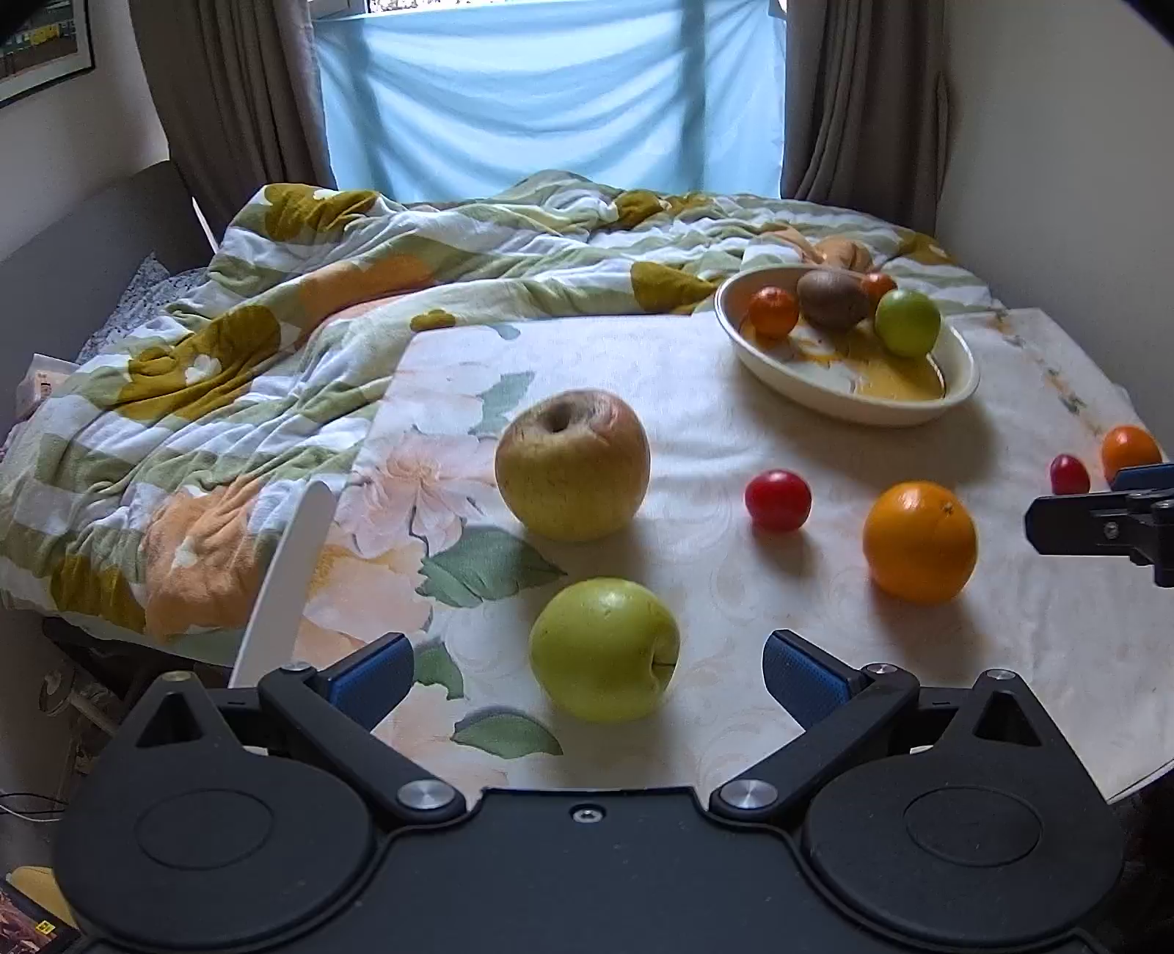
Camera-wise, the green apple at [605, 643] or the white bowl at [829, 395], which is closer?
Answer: the green apple
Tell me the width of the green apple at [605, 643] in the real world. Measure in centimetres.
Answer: approx. 5 centimeters
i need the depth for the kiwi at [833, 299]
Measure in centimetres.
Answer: approx. 35 centimeters
